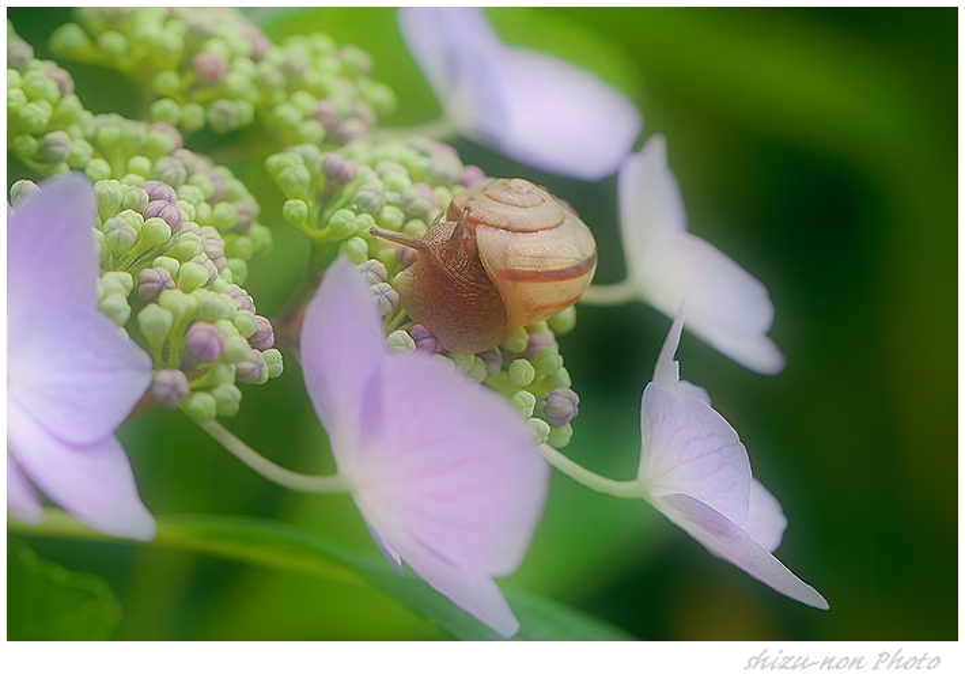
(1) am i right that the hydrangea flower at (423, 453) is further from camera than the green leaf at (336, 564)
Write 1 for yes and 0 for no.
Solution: 0
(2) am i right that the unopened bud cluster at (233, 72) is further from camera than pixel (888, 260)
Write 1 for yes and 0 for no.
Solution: 0
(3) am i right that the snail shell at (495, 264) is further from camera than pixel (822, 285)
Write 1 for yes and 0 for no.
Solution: 0
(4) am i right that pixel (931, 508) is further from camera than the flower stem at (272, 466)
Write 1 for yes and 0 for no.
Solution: 1
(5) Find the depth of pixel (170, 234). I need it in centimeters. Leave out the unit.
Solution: 9.9
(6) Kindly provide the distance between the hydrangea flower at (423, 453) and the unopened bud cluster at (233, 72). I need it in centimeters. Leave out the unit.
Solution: 4.6
